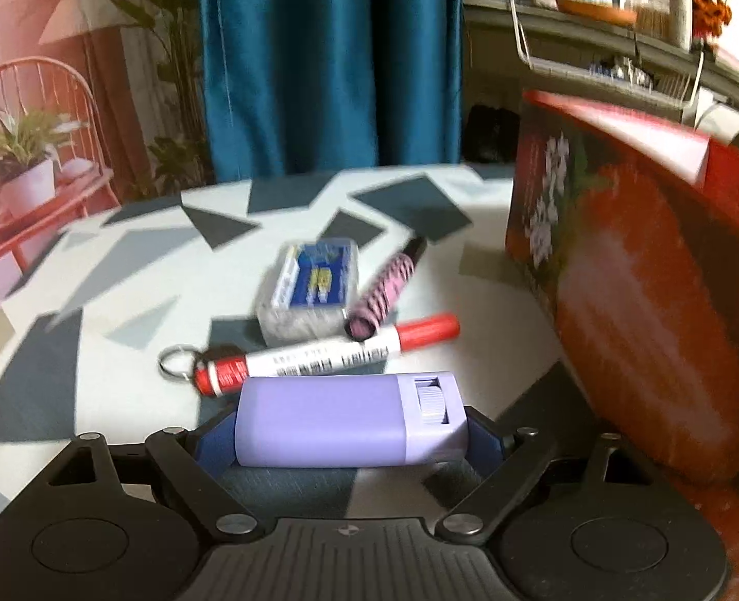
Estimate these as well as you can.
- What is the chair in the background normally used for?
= Sitting on
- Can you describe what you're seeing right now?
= My gripper is around a lilac plastic object on a table with a geometric-patterned top, with markers, a small clear container with a blue label and a large red box nearby, and a curtain and plants behind.
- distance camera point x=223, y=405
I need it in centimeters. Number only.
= 18.1
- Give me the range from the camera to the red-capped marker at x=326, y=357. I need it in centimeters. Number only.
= 18.6
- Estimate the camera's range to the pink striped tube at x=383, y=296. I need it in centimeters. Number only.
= 21.0
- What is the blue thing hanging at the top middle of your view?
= A curtain
